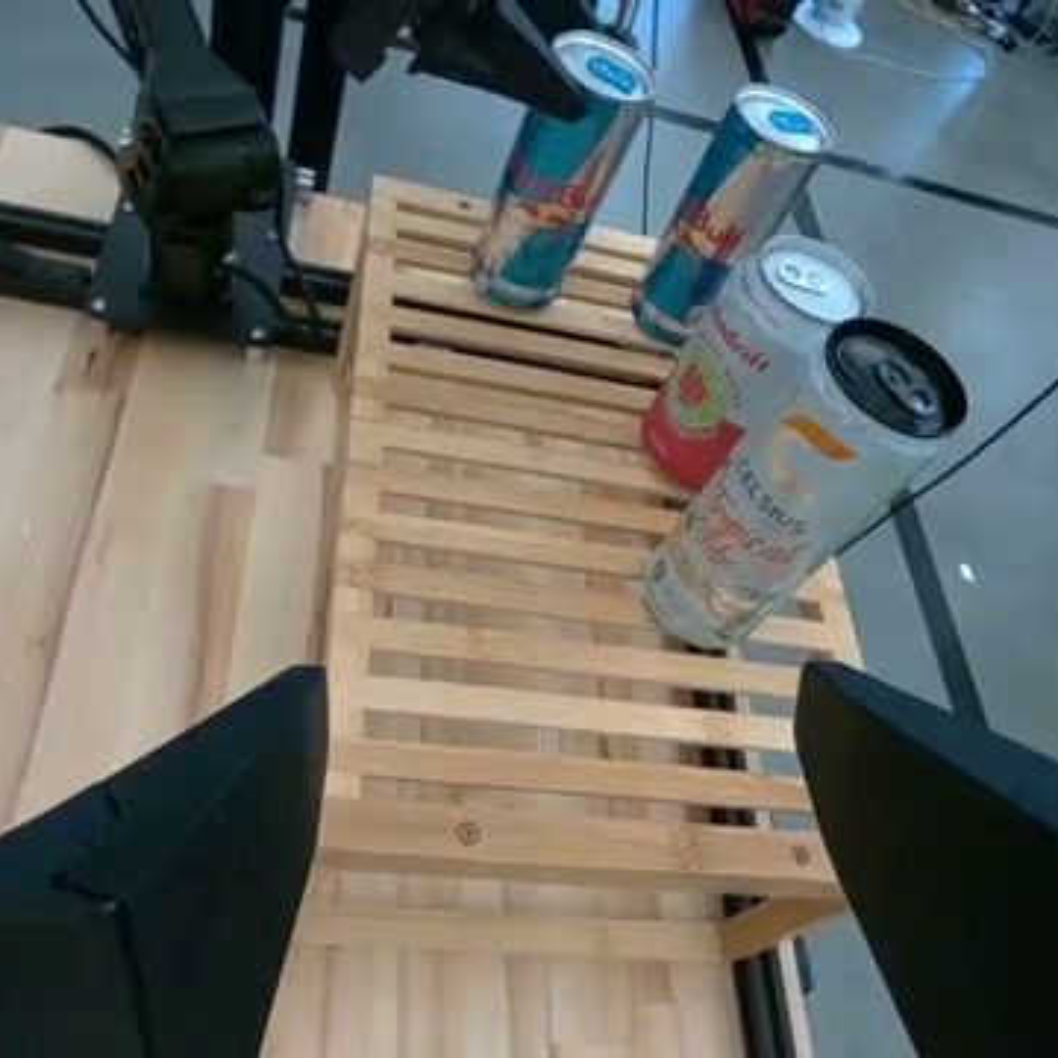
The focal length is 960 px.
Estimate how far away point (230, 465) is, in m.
0.63
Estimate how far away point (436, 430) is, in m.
0.47
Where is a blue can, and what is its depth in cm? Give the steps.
Location: (565, 151)
Opposite edges: (512, 154), (605, 191)
Apparent size = sqrt((605 - 512)**2 + (191 - 154)**2) = 100 px
Real size ~ 4.9 cm
Depth = focal length * real size / apparent size = 960 * 4.9 / 100 = 47.0 cm
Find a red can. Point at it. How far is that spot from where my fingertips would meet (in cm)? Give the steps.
Where the fingertips would meet: pixel (573, 695), depth ~ 10.9 cm
Red can: pixel (794, 292), depth ~ 40.4 cm
Ahead = object depth - fingertip depth = 40.4 - 10.9 = 29.5 cm
Right of the fingertips ~ 12.3 cm
Down from the fingertips ~ -12.1 cm
Distance = sqrt(ahead**2 + right**2 + down**2) = sqrt(29.5**2 + 12.3**2 + (-12.1)**2) = 34.2 cm
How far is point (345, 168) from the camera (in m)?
2.13
